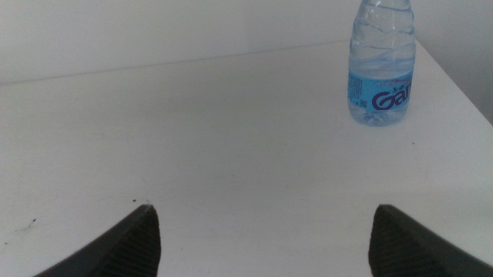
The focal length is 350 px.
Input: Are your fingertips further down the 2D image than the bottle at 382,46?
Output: Yes.
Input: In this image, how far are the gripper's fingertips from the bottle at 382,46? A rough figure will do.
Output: That's about 28 centimetres.
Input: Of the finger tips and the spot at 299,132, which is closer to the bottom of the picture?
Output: The finger tips are nearer the bottom of the picture than the spot at 299,132.
